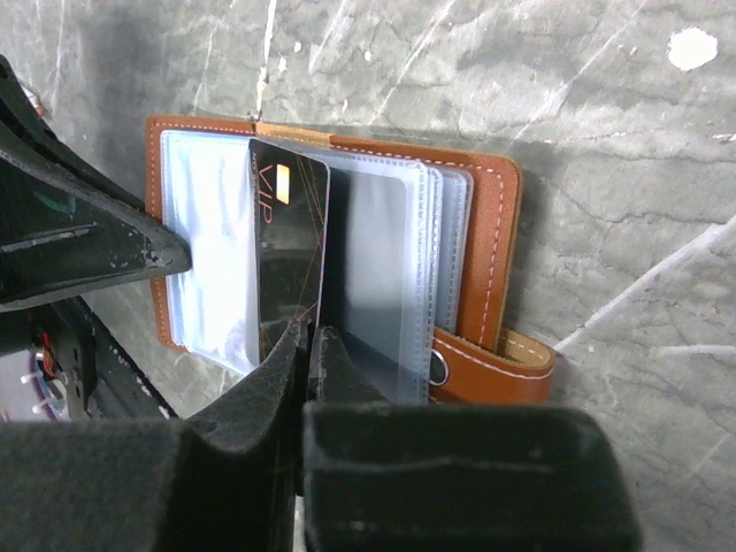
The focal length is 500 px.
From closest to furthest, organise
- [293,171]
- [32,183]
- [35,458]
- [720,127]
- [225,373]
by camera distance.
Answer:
[35,458], [720,127], [293,171], [32,183], [225,373]

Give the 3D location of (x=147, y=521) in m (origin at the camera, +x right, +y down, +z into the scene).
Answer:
(-0.013, 0.015, 0.029)

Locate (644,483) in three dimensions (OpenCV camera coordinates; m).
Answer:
(0.062, 0.047, 0.116)

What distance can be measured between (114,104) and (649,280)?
0.805 feet

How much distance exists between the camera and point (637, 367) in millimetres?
111

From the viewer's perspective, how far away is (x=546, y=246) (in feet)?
0.387

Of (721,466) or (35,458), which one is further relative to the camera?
(721,466)

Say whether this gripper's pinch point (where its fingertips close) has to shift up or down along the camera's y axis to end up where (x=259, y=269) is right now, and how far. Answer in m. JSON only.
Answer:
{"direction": "up", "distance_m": 0.020}

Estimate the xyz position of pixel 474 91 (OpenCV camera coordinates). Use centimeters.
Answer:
(2.5, -4.4, 12.1)

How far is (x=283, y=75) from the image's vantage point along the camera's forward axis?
0.161m

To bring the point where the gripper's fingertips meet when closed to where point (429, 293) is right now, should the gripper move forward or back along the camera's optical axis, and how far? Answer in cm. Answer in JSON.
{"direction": "back", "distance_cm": 2.2}

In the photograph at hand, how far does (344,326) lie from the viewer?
0.490 ft

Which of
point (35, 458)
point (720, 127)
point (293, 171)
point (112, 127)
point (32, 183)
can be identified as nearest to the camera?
point (35, 458)

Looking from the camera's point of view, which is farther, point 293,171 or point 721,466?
point 293,171

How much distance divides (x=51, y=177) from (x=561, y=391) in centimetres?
18.8

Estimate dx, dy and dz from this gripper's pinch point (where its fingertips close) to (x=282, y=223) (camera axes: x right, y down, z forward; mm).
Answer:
(-11, -34, 5)

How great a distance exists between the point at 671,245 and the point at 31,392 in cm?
54.0

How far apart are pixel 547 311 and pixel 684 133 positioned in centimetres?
4.6

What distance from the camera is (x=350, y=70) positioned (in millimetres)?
143

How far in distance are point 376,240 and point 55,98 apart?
0.266 m

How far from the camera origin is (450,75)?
0.406 ft

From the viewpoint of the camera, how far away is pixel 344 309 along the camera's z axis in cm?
14.8

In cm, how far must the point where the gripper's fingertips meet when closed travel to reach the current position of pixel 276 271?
2.7

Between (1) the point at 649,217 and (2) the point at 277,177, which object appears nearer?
(1) the point at 649,217

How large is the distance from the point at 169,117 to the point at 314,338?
117 mm

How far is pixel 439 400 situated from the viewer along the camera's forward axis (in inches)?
5.16

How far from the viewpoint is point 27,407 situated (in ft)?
1.633
